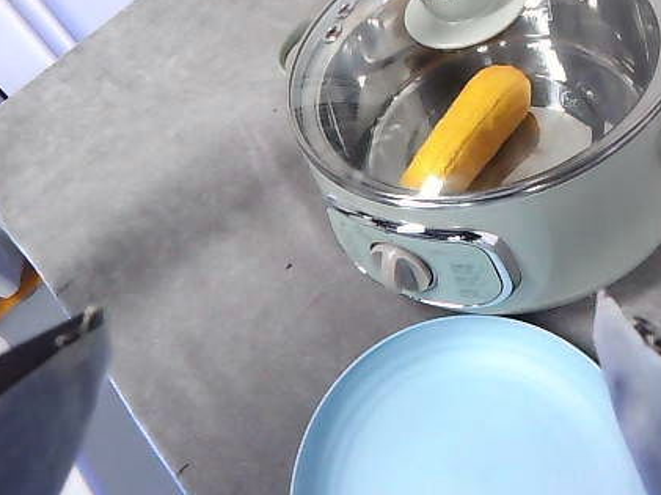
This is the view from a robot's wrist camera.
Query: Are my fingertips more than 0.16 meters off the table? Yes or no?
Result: yes
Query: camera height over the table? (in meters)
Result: 0.415
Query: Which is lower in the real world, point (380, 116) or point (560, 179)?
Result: point (380, 116)
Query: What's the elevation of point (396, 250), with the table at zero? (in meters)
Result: 0.100
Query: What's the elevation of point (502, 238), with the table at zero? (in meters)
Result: 0.103
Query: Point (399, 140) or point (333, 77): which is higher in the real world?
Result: point (333, 77)
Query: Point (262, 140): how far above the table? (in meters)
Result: 0.000
